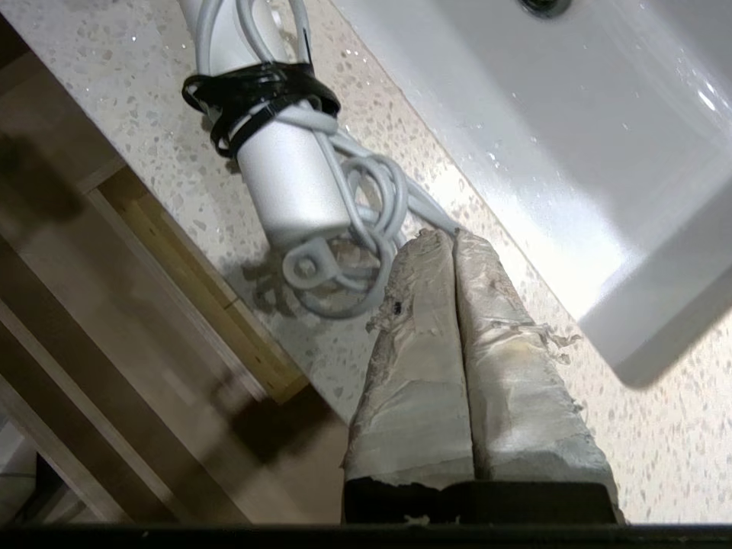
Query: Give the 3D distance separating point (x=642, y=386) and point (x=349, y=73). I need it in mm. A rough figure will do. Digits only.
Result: 257
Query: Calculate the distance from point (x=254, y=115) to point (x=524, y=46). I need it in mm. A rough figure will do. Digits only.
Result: 322
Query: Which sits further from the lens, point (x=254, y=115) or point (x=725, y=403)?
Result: point (x=725, y=403)
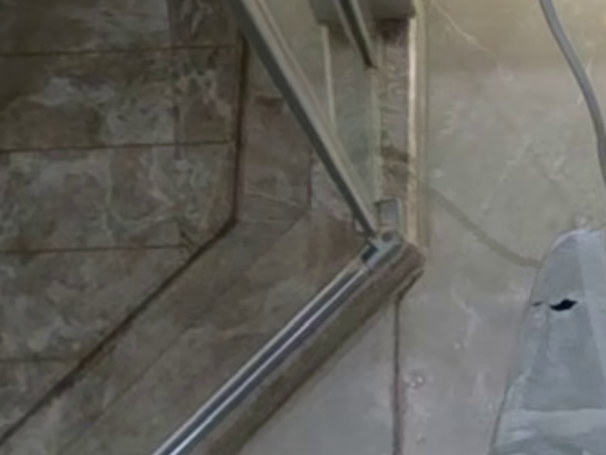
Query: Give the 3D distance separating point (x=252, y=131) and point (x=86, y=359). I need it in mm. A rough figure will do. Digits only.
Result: 198
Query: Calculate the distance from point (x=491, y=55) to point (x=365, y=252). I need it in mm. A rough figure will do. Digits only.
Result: 194
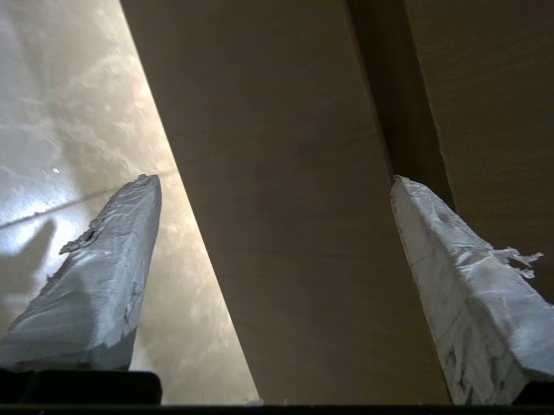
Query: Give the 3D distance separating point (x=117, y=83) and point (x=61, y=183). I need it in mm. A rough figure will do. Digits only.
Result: 175
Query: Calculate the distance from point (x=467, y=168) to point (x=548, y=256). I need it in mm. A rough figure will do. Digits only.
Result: 46
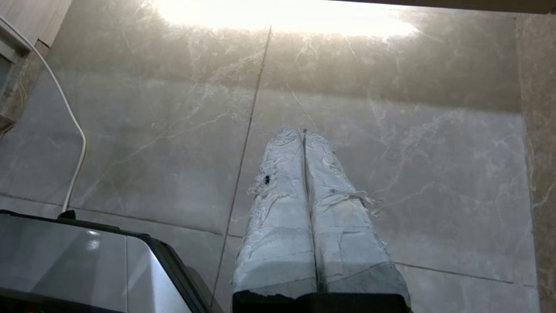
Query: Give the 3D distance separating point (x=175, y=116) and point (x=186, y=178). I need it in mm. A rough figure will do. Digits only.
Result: 150
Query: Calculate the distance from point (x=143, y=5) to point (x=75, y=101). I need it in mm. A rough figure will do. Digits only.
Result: 308
